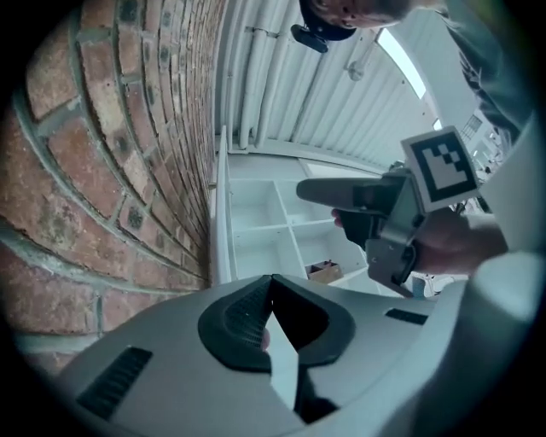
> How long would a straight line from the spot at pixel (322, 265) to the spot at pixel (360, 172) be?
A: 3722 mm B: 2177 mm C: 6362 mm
B: 2177 mm
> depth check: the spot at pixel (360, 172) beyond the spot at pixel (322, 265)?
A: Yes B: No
A: Yes
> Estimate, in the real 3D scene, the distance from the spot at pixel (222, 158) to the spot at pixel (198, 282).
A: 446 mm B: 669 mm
A: 446 mm
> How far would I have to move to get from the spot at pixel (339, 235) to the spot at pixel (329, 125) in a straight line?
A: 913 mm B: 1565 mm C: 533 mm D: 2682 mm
B: 1565 mm
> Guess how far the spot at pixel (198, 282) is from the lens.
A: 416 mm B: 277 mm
A: 416 mm
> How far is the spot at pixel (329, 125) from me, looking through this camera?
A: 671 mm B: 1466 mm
B: 1466 mm
